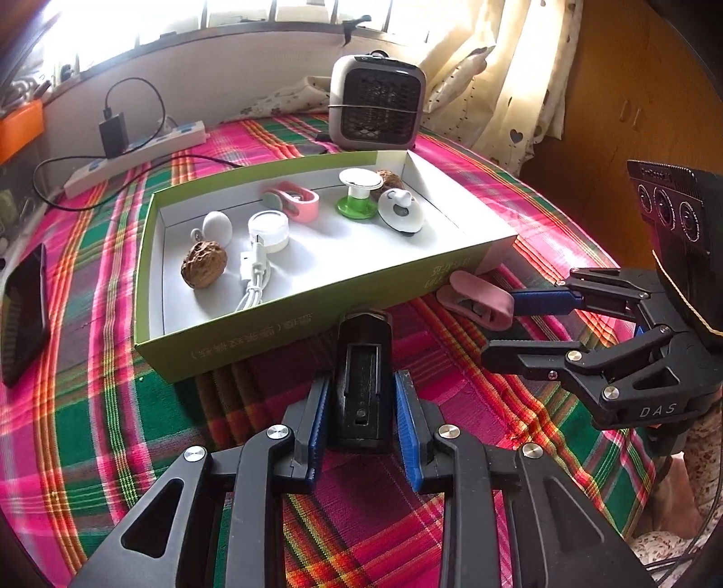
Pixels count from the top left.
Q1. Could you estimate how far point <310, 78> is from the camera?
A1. 41.2 centimetres

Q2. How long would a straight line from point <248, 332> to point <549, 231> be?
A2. 33.9 centimetres

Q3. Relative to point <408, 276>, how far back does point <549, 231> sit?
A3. 13.2 centimetres

